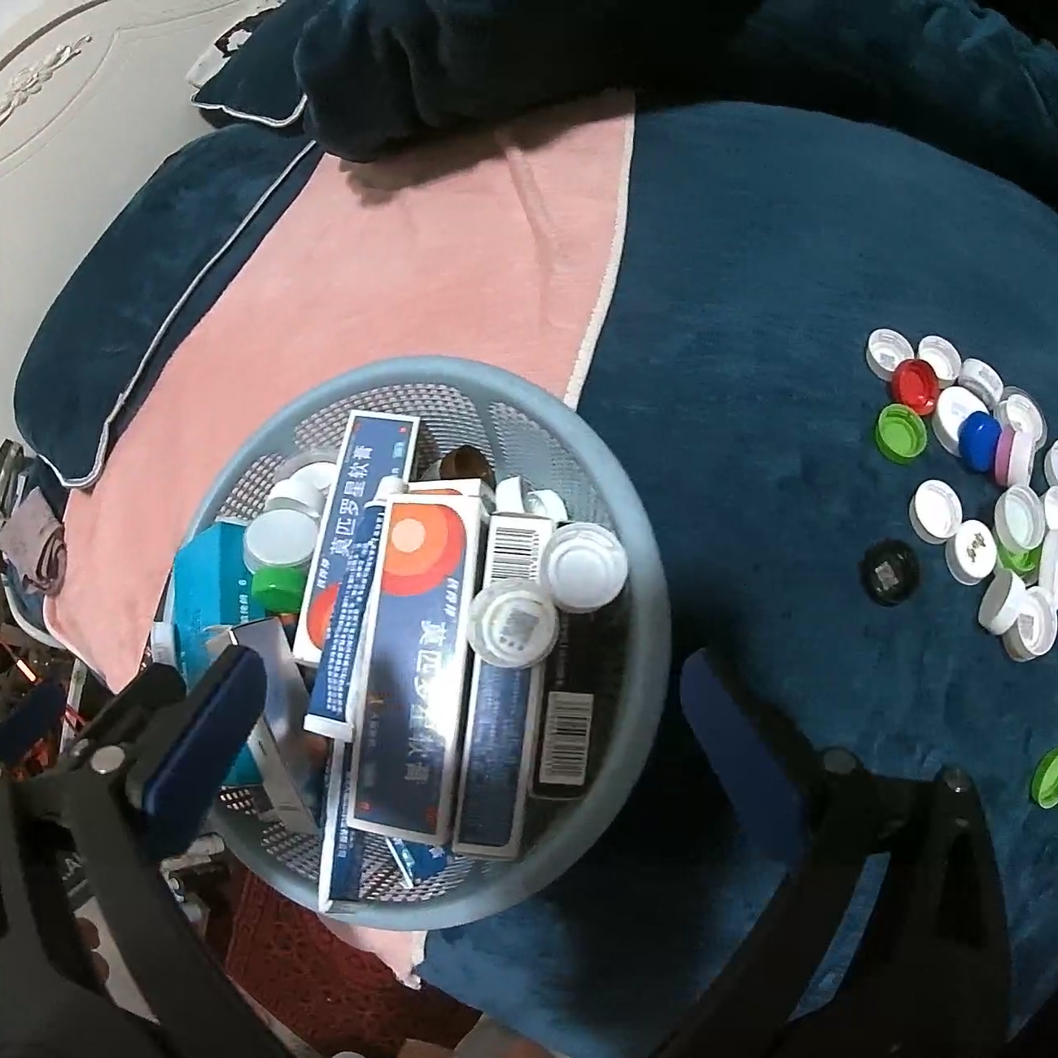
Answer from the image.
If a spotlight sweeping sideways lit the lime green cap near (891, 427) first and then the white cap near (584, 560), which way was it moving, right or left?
left
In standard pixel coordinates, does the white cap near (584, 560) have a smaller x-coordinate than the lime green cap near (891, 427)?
yes
